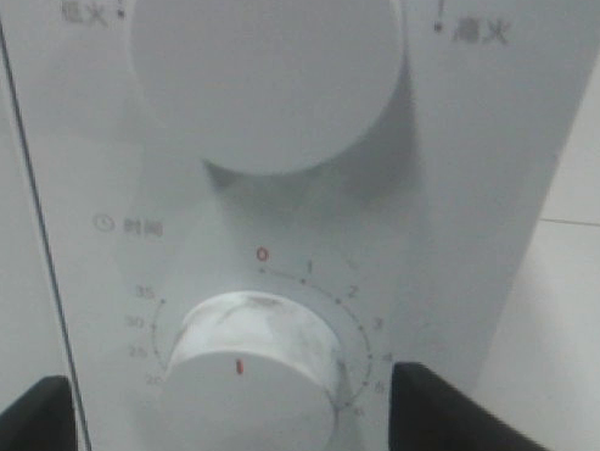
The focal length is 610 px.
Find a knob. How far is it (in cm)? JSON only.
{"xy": [254, 371], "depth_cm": 11.2}
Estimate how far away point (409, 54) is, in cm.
9.0
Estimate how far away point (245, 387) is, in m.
0.115
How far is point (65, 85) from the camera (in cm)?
10.3
